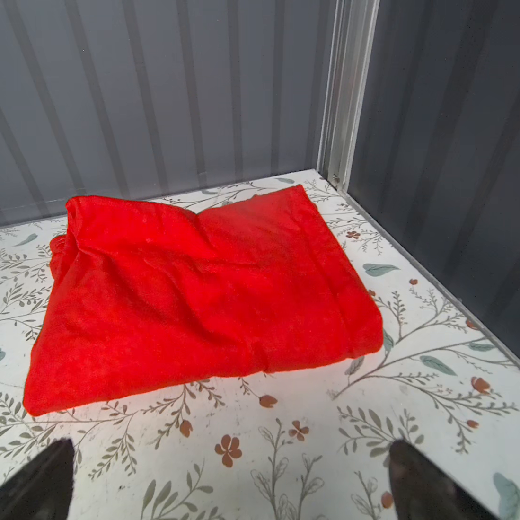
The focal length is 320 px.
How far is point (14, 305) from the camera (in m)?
0.302
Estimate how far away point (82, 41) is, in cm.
34.5
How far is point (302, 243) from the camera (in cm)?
27.6
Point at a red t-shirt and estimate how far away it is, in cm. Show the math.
Location: (201, 300)
Edge pixels: (47, 308), (347, 256)
Apparent span = √((347 - 47)² + (308 - 256)²) = 304 px
Physical span ≈ 23.8 cm
Distance from the camera = focal length · physical span / apparent span = 320 · 23.8 / 304 = 25.1 cm
